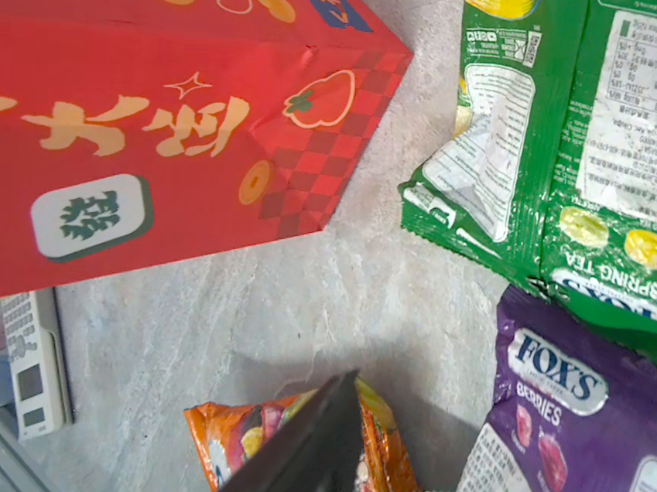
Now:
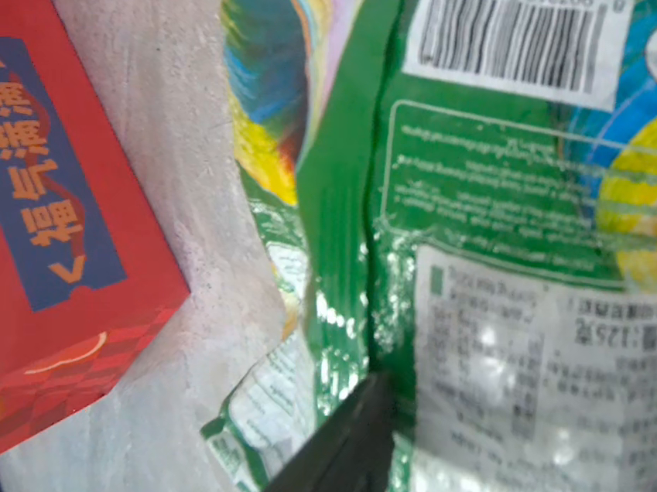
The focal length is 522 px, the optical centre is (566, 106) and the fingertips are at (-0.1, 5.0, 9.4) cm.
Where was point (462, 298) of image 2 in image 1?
[638, 36]
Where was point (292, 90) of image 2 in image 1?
out of view
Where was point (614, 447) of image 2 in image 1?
out of view
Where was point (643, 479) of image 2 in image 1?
out of view
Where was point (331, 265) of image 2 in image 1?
[559, 28]
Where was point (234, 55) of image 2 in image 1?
out of view
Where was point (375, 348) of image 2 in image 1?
[577, 74]
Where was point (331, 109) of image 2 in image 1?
out of view
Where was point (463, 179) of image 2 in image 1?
out of view
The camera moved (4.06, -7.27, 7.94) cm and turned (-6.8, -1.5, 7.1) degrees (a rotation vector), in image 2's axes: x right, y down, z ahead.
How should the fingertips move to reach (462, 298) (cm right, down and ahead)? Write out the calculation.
Match in image 1: (638, 36)
Lens distortion: small
Corrected for the turn = (638, 36) rotated by (6.8, 1.5, -7.1) degrees = (641, -38)
Shift in y = -38 − 298 = -336 px
Pixels from centre = -38 − 106 = -144 px
Depth = (focal length × move down − pixels from centre × move ahead) / shift = (522 × (-7.27) − (-144) × 7.94) / (-336) = (-3794.94 − (-1143.36)) / (-336) = -2651.58 / (-336) = 7.9 cm
Right of the camera ≈ -1.6 cm
Down from the camera ≈ 2.7 cm
Offset = (right, down, depth) − fingertips = (-1.6, 2.7, 7.9) − (-0.1, 5.0, 9.4) = (-1.5, -2.3, -1.5) cm
If I closed now, would that point be between the fingertips? no
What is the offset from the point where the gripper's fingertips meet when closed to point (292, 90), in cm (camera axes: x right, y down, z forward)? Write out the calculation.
Match in image 1: out of view, so can't triangulate
Estimated depth ≈ 9.9 cm
Right of the camera = (x − centre x) × depth / focal length = (292 − 566) × 9.9 / 522 = -5.2 cm
Down from the camera = (y − centre y) × depth / focal length = (90 − 106) × 9.9 / 522 = -0.3 cm
Offset = (right, down, depth) − fingertips = (-5.2, -0.3, 9.9) − (-0.1, 5.0, 9.4) = (-5.1, -5.3, 0.5) cm
If I closed now, would that point be between the fingertips? no
